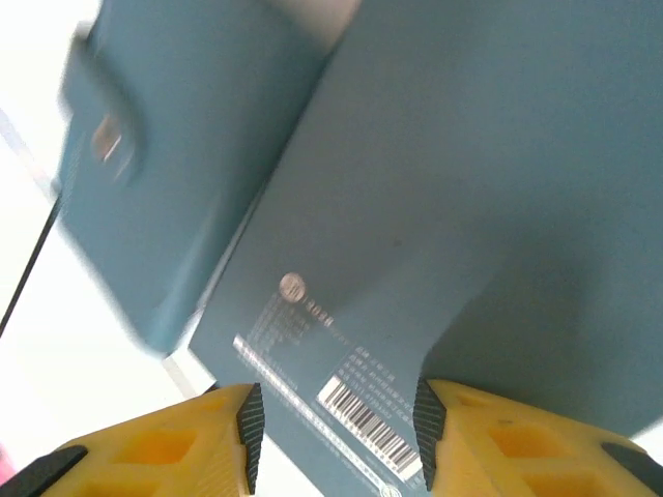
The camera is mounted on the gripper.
Compare the spot at (275, 203) with the spot at (44, 83): which one is closer to the camera?
(A) the spot at (44, 83)
(B) the spot at (275, 203)
-> B
How far off is the spot at (439, 274) from the spot at (275, 203)?
(A) 7.0 centimeters
(B) 4.5 centimeters
-> B
Tell me the distance between the camera and the spot at (308, 109).
(A) 4.7 centimeters
(B) 19.4 centimeters
(C) 2.3 centimeters
(D) 9.5 centimeters
-> D
depth from camera for the spot at (361, 437)
(A) 85.1 centimeters
(B) 10.6 centimeters
(C) 21.2 centimeters
(D) 42.5 centimeters
-> B
Depth of the spot at (439, 274) from the viewer?
(A) 8.8 centimeters
(B) 4.6 centimeters
-> A
What is the distance between the camera and the spot at (296, 105)?
(A) 68.1 centimeters
(B) 35.5 centimeters
(C) 9.7 centimeters
(D) 18.5 centimeters
-> C
Taking depth into account, what's the distance between the spot at (44, 83) and the spot at (296, 105)?
(A) 83.2 centimeters
(B) 22.8 centimeters
(C) 11.9 centimeters
(D) 43.5 centimeters
-> C
So how far away from us is the spot at (204, 127) in this picture?
(A) 6.5 centimeters
(B) 10.1 centimeters
-> B
